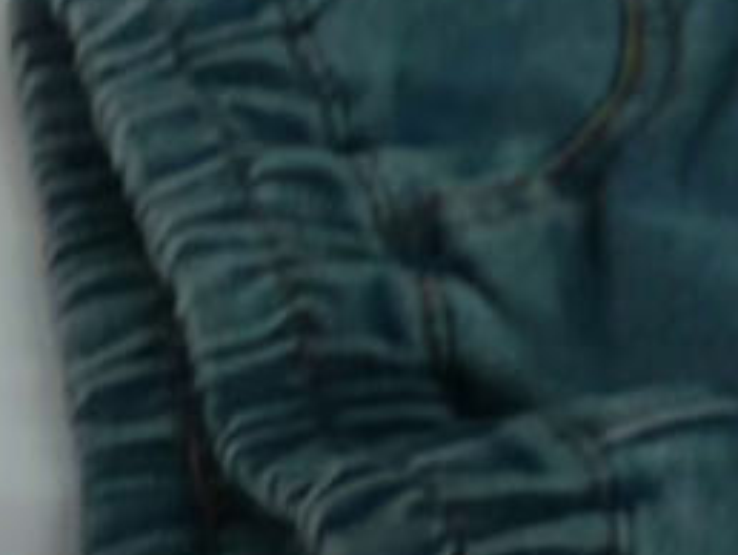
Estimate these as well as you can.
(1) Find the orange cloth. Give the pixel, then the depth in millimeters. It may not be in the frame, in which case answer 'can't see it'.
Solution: can't see it
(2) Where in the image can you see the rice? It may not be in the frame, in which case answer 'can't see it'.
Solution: can't see it
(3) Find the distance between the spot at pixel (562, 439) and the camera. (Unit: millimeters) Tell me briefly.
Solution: 247 mm from the camera.
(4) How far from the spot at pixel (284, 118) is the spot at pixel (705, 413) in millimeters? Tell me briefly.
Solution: approx 81 mm
